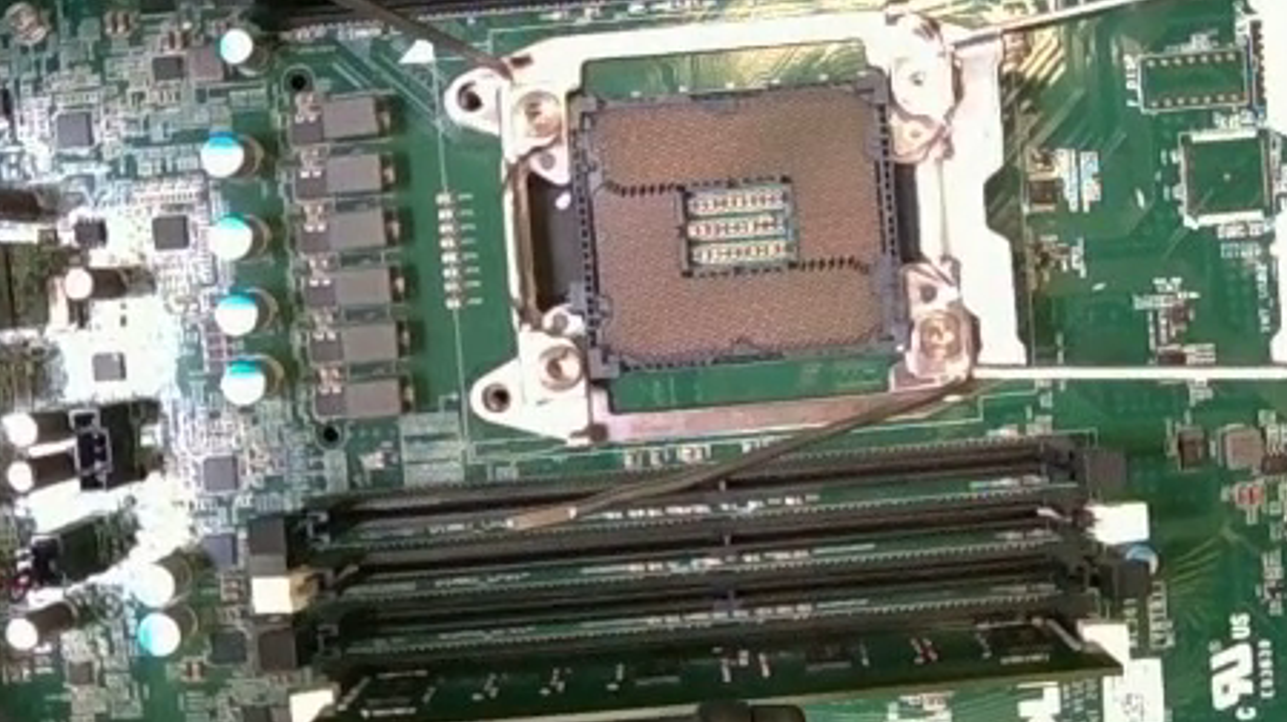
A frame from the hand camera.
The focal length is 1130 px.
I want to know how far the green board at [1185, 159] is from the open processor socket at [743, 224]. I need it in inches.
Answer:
3.3 inches
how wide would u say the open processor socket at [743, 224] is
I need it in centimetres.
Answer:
8.6 centimetres
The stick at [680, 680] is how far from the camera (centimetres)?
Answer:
19.9 centimetres
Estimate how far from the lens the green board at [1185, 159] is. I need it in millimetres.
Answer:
212 millimetres
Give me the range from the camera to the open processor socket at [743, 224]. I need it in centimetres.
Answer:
21.2 centimetres
